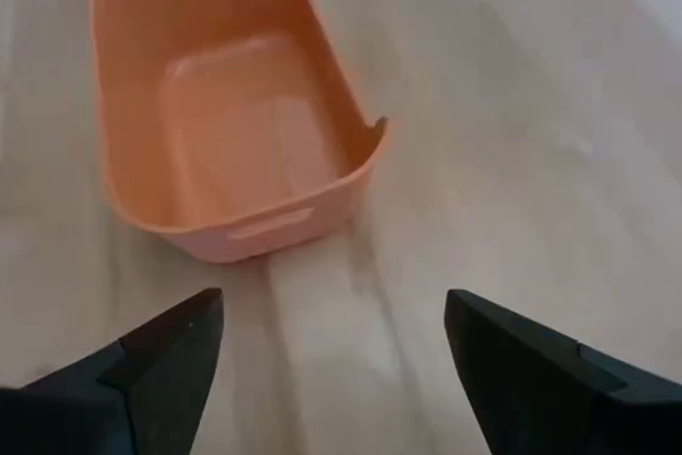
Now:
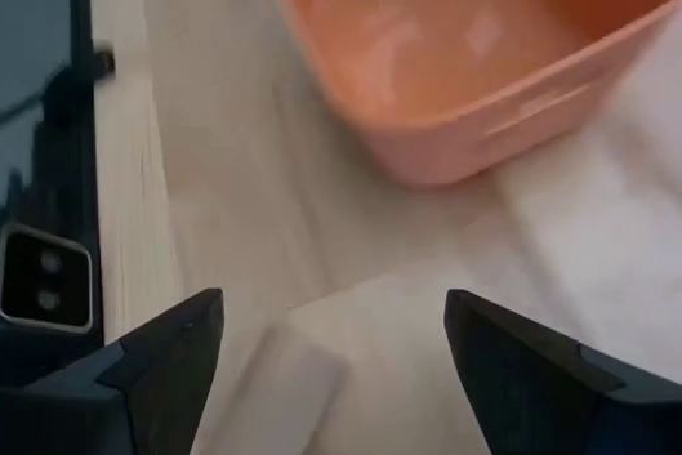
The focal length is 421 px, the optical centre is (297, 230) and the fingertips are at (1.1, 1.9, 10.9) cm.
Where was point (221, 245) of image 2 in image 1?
[27, 284]
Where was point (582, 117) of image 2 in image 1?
[325, 229]
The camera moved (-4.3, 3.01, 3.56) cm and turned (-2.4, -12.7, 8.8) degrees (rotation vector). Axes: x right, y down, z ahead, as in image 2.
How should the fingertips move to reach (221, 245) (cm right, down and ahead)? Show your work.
Match in image 1: (27, 284)
Lens distortion: small
Without the rotation = (27, 284) rotated by (2.4, 12.7, -8.8) degrees = (153, 291)
Parallax in x = 153 - 221 = -68 px
Pixels from centre = 153 - 297 = -144 px
Depth = (focal length * move right - pixels from centre * move ahead) / parallax = (421 * (-4.3) - (-144) * 3.56) / (-68) = (-1810.3 - (-512.64)) / (-68) = -1297.66 / (-68) = 19.1 cm
Right of the camera = (x - centre x) * depth / focal length = (221 - 297) * 19.1 / 421 = -3.4 cm
Down from the camera = (y - centre y) * depth / focal length = (245 - 230) * 19.1 / 421 = 0.7 cm
Offset = (right, down, depth) - fingertips = (-3.4, 0.7, 19.1) - (1.1, 1.9, 10.9) = (-4.5, -1.2, 8.2) cm
If I closed now, would that point be between the fingertips? no
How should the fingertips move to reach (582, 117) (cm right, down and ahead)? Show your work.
Match in image 1: (325, 229)
Lens distortion: small
Without the rotation = (325, 229) rotated by (2.4, 12.7, -8.8) degrees = (420, 199)
Parallax in x = 420 - 582 = -162 px
Pixels from centre = 420 - 297 = 123 px
Depth = (focal length * move right - pixels from centre * move ahead) / parallax = (421 * (-4.3) - 123 * 3.56) / (-162) = (-1810.3 - 437.88) / (-162) = -2248.18 / (-162) = 13.9 cm
Right of the camera = (x - centre x) * depth / focal length = (582 - 297) * 13.9 / 421 = 9.4 cm
Down from the camera = (y - centre y) * depth / focal length = (117 - 230) * 13.9 / 421 = -3.7 cm
Offset = (right, down, depth) - fingertips = (9.4, -3.7, 13.9) - (1.1, 1.9, 10.9) = (8.3, -5.6, 3.0) cm
If I closed now, would that point be between the fingertips? no
